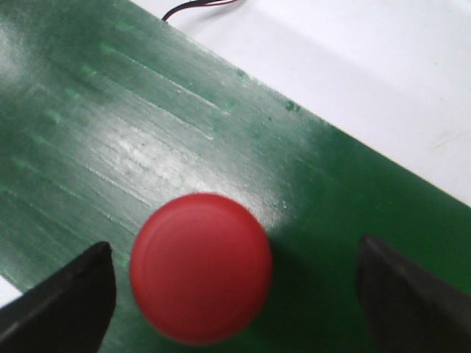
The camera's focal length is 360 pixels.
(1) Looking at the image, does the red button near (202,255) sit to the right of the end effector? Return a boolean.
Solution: false
